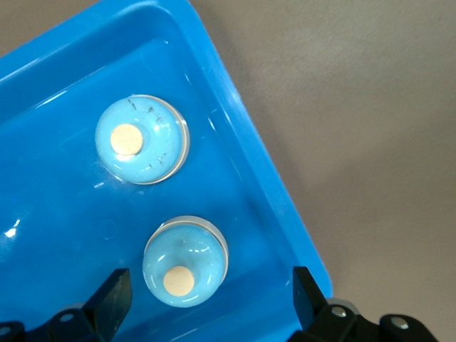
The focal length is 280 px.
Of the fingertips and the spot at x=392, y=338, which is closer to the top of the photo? The fingertips are closer to the top edge than the spot at x=392, y=338.
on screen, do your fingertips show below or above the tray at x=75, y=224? The fingertips appear below the tray at x=75, y=224 in the 2D image.
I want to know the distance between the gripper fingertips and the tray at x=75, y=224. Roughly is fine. The tray at x=75, y=224 is 130 mm away.
